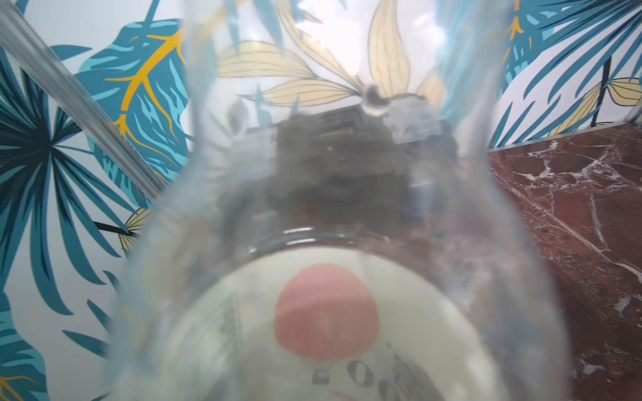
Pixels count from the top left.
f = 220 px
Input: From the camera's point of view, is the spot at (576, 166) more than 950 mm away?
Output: no
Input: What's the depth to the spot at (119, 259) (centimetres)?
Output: 44.2 cm
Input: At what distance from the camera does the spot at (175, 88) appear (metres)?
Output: 0.417 m
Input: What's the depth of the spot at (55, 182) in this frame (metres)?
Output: 0.358 m
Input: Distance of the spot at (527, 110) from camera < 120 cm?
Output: yes
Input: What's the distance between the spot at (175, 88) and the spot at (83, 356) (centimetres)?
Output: 44.4 cm
